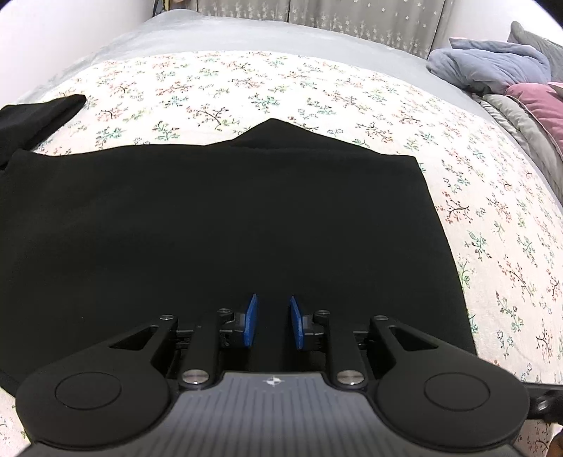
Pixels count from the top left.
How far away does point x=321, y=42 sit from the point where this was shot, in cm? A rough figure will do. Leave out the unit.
66
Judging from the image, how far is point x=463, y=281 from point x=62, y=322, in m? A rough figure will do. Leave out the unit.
0.32
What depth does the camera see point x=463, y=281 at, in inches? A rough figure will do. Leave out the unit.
7
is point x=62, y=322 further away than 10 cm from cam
yes
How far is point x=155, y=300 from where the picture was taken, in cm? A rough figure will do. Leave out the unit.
15
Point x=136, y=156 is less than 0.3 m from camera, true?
yes
